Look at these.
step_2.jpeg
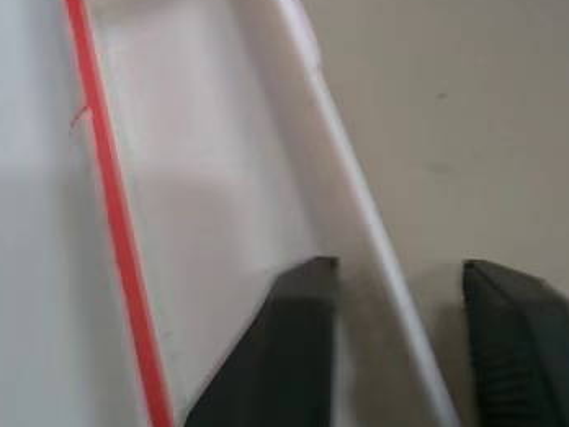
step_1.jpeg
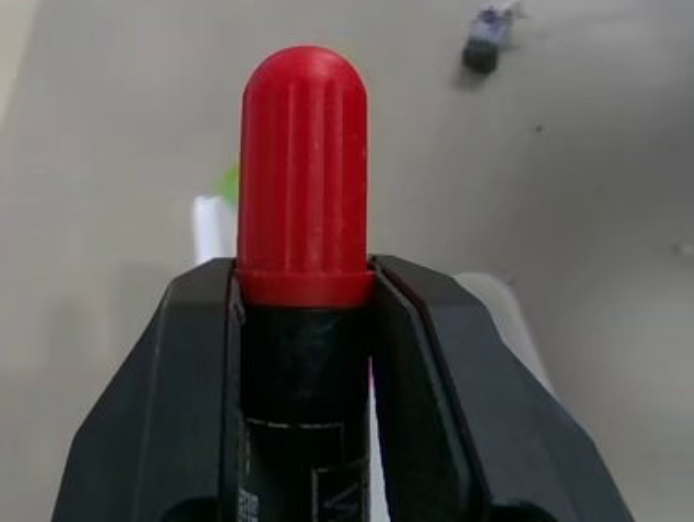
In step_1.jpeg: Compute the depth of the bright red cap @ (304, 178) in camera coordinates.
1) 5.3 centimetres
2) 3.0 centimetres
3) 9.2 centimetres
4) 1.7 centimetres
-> 3
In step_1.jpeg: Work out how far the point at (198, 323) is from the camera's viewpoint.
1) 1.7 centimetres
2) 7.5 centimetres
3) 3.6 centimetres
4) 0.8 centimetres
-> 2
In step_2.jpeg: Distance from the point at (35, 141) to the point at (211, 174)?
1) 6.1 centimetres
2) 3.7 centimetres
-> 2
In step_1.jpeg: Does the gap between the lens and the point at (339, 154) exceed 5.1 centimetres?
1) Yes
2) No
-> 1
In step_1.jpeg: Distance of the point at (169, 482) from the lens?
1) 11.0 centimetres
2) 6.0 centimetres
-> 2
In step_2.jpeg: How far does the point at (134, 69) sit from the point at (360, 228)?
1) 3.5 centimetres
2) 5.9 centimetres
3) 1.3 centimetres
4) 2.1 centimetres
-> 2
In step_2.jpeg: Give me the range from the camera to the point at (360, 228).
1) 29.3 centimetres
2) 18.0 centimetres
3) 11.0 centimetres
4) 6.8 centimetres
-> 3
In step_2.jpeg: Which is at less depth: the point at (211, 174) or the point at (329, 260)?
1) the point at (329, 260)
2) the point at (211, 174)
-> 1
